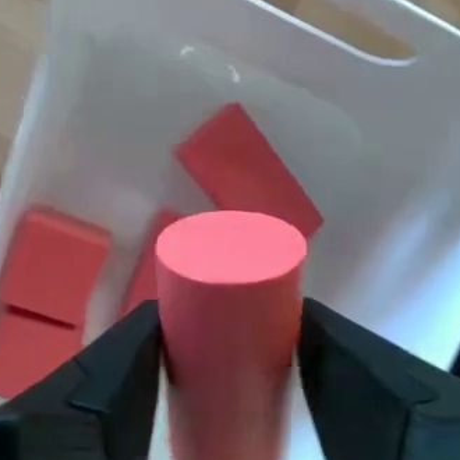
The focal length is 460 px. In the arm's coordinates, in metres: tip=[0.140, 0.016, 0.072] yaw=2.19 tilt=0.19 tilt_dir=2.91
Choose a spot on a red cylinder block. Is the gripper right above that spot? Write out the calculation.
Red cylinder block: at (230, 308)
Going straight down, the gripper lands at: (233, 317)
Gap right in the picture ≈ -0.007 m
Gap up in the picture ≈ 0.014 m
Picture right, in the arm's axes = (cos(yaw), sin(yaw)) = (cos(2.19), sin(2.19)) = (-0.580, 0.814)
Picture up, in the arm's axes = (-sin(yaw), cos(yaw)) = (-0.814, -0.580)
Move = gap right × picture right + gap up × picture up = -0.007 × (-0.580, 0.814) + 0.014 × (-0.814, -0.580) = (-0.007, -0.014) m
New position = tip + move = (0.140, 0.016) + (-0.007, -0.014) = (0.133, 0.002) m
Length of the move = √((-0.007)² + (-0.014)²) = 0.016 m
Lined up (within 0.02 m)? 0.016 < 0.02, so yes
